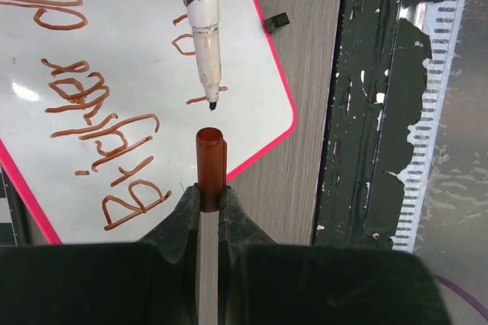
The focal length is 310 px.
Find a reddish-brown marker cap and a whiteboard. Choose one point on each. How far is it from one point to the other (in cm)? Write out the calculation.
Reddish-brown marker cap: pixel (210, 138), depth: about 12.0 cm
Whiteboard: pixel (17, 36), depth: about 18.3 cm
Difference in the image plane: about 13.3 cm
Depth difference = 18.3 - 12.0 = 6.3 cm
Straight-line distance = sqrt(difference in the image plane^2 + depth difference^2) = sqrt(13.3^2 + 6.3^2) = 14.7 cm
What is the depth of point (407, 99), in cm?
36.2
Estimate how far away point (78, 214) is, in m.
0.197
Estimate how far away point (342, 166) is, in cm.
38.7
